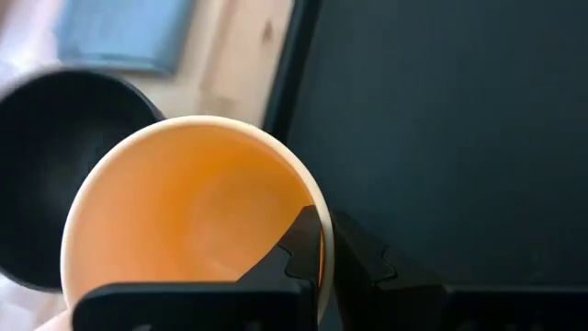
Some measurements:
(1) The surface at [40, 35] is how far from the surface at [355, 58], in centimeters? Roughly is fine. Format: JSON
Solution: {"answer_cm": 33}
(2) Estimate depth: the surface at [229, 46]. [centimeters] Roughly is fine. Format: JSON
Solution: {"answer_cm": 30}
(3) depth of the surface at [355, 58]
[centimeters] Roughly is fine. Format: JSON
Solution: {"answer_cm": 29}
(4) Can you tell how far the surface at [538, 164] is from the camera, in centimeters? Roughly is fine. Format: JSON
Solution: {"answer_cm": 27}
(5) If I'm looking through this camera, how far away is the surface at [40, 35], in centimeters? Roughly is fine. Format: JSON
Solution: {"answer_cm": 31}
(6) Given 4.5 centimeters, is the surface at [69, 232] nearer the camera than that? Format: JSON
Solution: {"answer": false}
